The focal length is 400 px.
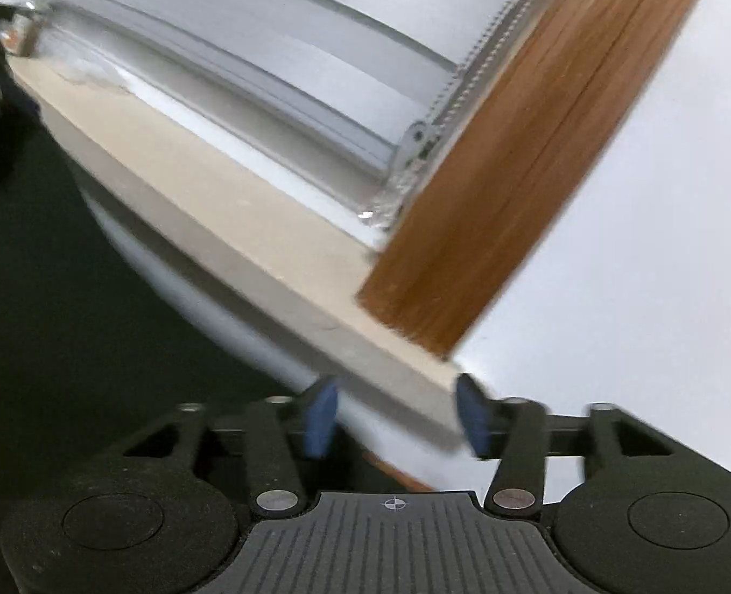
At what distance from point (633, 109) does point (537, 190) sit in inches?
2.96

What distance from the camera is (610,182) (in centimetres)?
17.8

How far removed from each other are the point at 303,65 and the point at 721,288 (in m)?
0.33

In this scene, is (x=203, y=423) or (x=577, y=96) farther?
(x=577, y=96)

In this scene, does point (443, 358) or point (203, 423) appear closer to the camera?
point (203, 423)

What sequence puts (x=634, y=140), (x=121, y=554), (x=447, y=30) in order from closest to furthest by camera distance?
(x=121, y=554) → (x=634, y=140) → (x=447, y=30)

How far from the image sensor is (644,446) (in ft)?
0.23

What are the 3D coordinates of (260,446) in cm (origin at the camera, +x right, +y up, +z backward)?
(-2.2, -3.0, -7.5)

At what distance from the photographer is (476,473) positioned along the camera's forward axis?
245mm

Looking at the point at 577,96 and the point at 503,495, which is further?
the point at 577,96

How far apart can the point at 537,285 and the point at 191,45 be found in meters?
0.33

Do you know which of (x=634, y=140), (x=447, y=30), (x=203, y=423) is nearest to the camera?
(x=203, y=423)

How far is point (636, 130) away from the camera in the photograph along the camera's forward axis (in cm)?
16.6

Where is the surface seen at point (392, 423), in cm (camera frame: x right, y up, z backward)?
(1.7, -8.1, -24.8)

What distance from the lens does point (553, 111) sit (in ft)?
0.57

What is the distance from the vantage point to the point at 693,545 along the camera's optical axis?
37 mm

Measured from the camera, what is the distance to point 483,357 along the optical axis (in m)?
0.22

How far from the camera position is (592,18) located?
0.492 feet

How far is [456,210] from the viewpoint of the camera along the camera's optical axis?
203 mm

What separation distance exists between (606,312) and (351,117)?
216 mm

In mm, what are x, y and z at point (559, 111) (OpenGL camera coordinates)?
(99, 97, -174)

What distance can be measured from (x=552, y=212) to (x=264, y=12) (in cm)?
26.4

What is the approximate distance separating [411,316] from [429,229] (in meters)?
0.05
